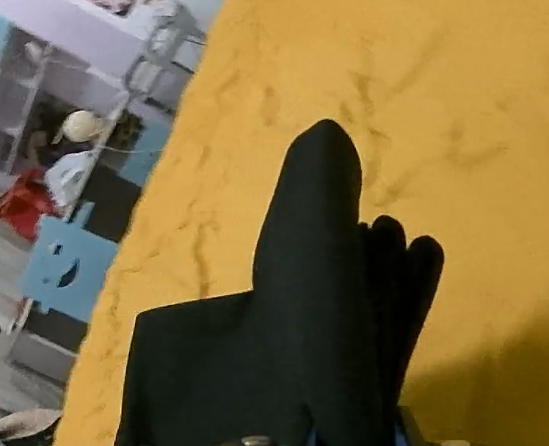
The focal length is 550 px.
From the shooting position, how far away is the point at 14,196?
2.652m

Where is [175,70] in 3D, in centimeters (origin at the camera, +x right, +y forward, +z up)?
(-39.5, 206.1, 59.3)

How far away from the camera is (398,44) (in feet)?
1.825

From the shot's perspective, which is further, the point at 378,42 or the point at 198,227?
the point at 198,227

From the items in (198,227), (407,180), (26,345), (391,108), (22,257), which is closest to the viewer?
(407,180)

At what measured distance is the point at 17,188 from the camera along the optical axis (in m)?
2.665

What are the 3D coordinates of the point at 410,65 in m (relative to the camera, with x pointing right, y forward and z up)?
(0.127, 0.505, 0.155)

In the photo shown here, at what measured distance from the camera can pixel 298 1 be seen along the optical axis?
1.115 meters

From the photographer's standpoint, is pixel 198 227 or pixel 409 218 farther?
pixel 198 227

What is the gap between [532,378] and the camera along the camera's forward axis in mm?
204

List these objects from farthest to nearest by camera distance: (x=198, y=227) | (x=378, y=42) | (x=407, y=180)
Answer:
(x=198, y=227) → (x=378, y=42) → (x=407, y=180)

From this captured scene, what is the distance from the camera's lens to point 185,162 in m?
1.116

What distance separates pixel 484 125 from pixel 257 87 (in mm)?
708

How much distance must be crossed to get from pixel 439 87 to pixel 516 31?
0.086 m

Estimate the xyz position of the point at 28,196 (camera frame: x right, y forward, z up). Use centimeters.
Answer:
(-127.6, 264.6, 16.4)

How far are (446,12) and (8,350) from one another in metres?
2.572

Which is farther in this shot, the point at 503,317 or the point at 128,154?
the point at 128,154

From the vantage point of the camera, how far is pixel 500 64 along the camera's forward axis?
0.366 metres

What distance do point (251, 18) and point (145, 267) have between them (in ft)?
2.259

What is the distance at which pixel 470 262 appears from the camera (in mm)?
290

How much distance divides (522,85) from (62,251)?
6.719ft

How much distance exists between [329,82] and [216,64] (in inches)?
27.81

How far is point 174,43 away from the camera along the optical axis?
6.539 feet
